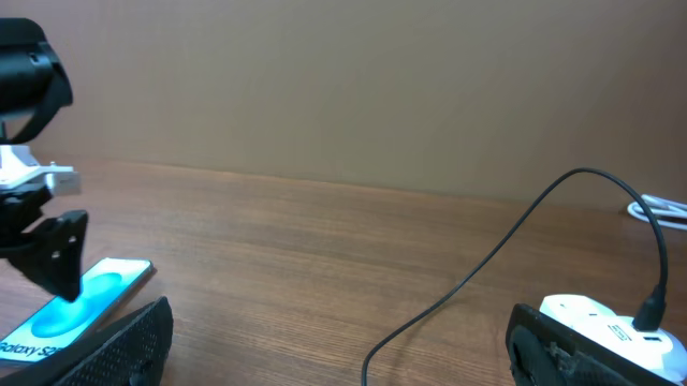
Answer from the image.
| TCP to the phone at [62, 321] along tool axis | 17.3 centimetres |
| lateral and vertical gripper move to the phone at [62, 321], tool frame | left by 26.5 centimetres and down by 17.6 centimetres |
